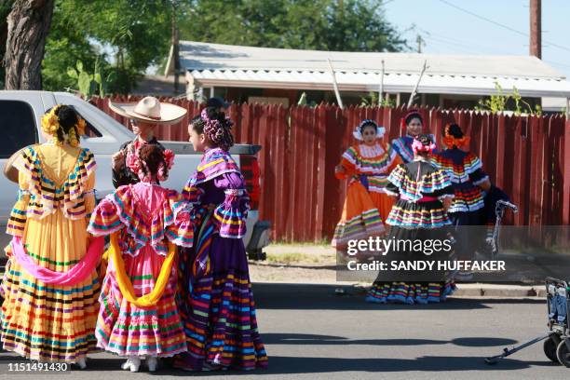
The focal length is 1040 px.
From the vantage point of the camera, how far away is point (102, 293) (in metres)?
7.39

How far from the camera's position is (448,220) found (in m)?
11.3

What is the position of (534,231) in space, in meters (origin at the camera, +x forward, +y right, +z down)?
(16.52, 3.97, 0.66)

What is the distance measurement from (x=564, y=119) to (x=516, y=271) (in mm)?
3707

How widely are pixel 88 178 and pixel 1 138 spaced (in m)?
2.74

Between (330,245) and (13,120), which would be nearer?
(13,120)

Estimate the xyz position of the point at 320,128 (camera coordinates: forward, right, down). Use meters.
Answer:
(15.68, 0.54, -0.92)

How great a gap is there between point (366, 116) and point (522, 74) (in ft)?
48.9

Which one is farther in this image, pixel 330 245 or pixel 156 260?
pixel 330 245

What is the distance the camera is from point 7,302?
754 cm

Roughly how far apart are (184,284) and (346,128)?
8377 mm

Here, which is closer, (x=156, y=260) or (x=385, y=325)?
(x=156, y=260)

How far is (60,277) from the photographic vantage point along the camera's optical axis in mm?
7367

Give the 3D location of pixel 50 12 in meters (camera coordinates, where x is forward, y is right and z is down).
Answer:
(13.70, -3.09, -2.34)

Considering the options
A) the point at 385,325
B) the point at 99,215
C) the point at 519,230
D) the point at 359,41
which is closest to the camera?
the point at 99,215

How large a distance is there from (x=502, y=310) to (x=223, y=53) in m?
21.2

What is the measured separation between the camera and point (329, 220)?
52.0 feet

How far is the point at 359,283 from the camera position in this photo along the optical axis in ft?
42.1

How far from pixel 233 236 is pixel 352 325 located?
276 centimetres

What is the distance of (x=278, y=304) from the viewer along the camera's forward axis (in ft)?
37.4

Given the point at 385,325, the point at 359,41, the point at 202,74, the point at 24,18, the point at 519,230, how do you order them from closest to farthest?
the point at 385,325
the point at 24,18
the point at 519,230
the point at 202,74
the point at 359,41

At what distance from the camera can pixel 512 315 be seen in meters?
11.0

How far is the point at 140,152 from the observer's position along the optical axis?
747cm
